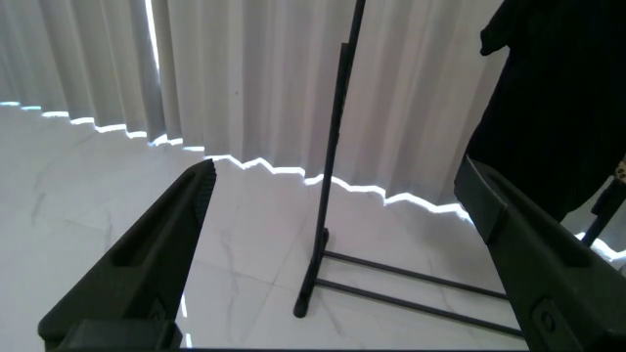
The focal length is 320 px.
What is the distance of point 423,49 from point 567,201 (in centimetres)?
80.6

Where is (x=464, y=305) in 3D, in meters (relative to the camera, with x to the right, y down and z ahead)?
(0.517, 0.438, 1.078)

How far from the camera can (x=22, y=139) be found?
163.2 centimetres

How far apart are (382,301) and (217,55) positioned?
1.279 m

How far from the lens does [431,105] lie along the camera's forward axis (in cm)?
139.7

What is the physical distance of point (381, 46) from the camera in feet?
4.318

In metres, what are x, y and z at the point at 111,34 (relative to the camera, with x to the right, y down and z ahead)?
(-1.001, -0.710, 1.556)

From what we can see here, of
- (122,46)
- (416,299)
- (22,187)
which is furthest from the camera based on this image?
(122,46)

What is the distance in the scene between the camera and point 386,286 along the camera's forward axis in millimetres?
1118

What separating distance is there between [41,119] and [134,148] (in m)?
0.660

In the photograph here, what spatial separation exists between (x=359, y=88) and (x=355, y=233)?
63.8cm

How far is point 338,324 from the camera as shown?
0.973 m

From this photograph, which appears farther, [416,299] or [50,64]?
[50,64]

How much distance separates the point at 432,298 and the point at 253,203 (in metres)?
0.813

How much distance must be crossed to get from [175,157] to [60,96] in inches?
34.16

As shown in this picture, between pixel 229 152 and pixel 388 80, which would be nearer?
pixel 388 80

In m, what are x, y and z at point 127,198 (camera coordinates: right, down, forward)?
(-0.790, 0.092, 1.349)

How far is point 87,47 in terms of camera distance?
1.631m

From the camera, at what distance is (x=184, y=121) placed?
1721 millimetres

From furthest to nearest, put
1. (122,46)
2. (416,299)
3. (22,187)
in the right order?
(122,46) → (22,187) → (416,299)

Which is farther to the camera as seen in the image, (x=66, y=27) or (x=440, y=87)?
(x=66, y=27)

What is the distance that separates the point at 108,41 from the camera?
1.603m

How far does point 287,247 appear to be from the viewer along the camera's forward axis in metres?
1.223
